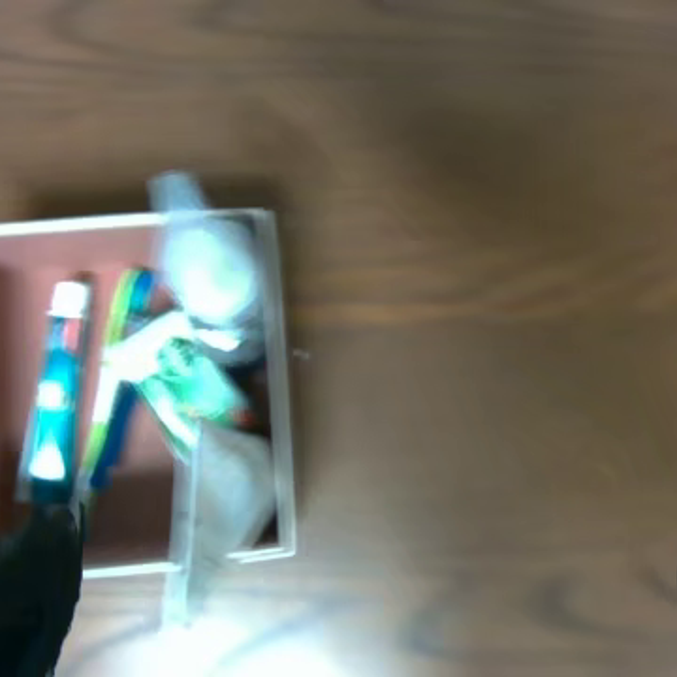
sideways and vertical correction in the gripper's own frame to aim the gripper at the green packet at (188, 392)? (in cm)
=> left 12.4 centimetres / down 12.5 centimetres
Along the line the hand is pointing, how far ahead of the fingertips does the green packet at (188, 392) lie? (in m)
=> 0.270 metres
